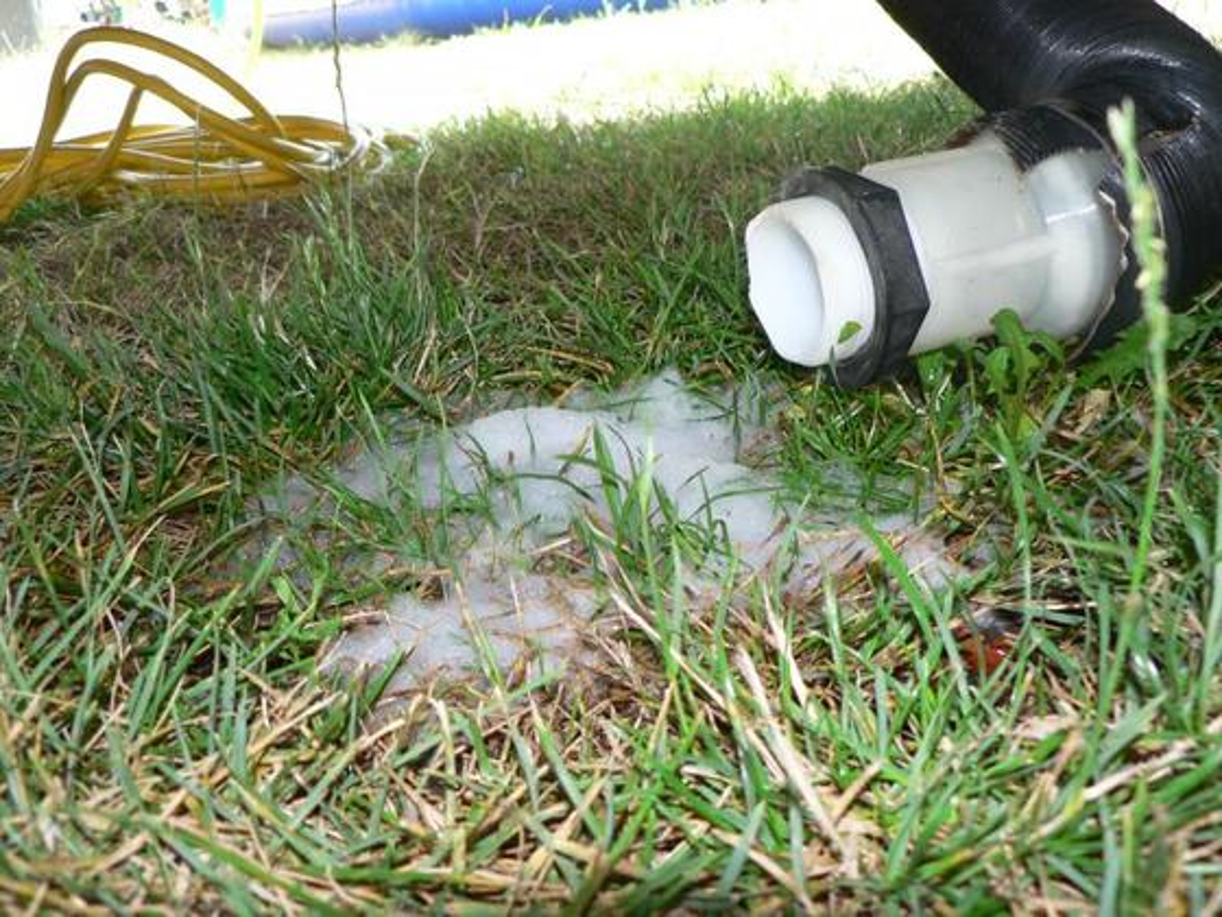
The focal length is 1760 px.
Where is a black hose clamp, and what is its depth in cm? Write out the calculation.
Location: (882, 265)
Endpoints: (852, 173), (897, 370)
Size in the image = √((897 − 852)² + (370 − 173)²) = 202 px
Actual size ≈ 8.0 cm
Distance = focal length × actual size ÷ size in the image = 1760 × 8.0 ÷ 202 = 69.7 cm
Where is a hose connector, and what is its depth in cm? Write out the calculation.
Location: (935, 256)
Endpoints: (751, 291), (1113, 217)
Size in the image = √((1113 − 751)² + (291 − 217)²) = 369 px
Actual size ≈ 14.9 cm
Distance = focal length × actual size ÷ size in the image = 1760 × 14.9 ÷ 369 = 71.1 cm
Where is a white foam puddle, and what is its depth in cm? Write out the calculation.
Location: (542, 505)
Endpoints: (286, 557), (935, 538)
Size in the image = √((935 − 286)² + (557 − 538)²) = 649 px
Actual size ≈ 25.7 cm
Distance = focal length × actual size ÷ size in the image = 1760 × 25.7 ÷ 649 = 69.7 cm
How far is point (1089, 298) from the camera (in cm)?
71.5
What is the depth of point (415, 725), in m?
0.602
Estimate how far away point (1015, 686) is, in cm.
58.0
